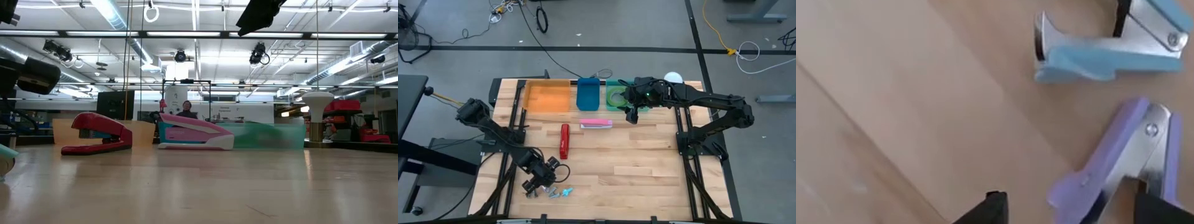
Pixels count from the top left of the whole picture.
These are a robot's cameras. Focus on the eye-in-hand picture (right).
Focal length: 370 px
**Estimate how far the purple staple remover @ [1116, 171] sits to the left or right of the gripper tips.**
Just about 1.5 centimetres to the right.

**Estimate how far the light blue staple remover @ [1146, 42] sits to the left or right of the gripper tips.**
Just about 2.5 centimetres to the right.

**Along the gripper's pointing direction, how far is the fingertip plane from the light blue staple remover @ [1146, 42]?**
Approximately 3.1 centimetres.

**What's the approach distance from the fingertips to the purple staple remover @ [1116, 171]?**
1.8 centimetres more.

